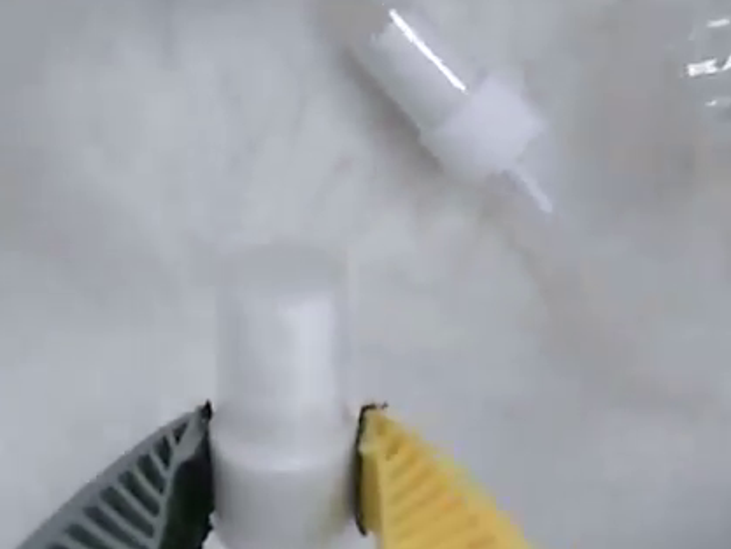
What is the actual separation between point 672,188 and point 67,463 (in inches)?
6.76

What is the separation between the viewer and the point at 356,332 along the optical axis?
0.206 m

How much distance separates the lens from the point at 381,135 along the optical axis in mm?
194

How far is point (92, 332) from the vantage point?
19.9 cm

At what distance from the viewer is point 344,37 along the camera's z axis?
187 mm

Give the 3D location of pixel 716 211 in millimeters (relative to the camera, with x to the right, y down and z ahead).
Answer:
(87, -15, 207)

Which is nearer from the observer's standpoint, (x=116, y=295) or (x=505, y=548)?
(x=505, y=548)

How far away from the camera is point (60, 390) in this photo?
7.94 inches

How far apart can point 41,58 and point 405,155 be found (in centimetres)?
8.8

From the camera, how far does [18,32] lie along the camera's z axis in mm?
179

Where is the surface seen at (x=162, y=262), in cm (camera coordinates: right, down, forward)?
(-5.1, -0.3, 19.6)

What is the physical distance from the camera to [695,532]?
229 mm

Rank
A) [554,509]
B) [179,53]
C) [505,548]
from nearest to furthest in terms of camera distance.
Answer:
[505,548] < [179,53] < [554,509]

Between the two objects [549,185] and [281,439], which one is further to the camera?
[549,185]

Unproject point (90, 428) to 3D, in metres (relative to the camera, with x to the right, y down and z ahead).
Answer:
(-0.073, 0.041, 0.205)

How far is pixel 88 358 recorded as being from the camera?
0.658ft

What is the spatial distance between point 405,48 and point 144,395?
10.9 centimetres

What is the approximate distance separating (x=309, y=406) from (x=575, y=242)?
11.2 cm

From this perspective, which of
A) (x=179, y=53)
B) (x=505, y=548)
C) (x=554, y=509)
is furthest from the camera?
(x=554, y=509)

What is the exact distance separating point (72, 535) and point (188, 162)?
112 millimetres

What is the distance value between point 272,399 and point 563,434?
0.126m

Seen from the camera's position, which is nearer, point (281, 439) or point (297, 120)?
point (281, 439)

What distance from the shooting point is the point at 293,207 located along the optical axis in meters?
0.196
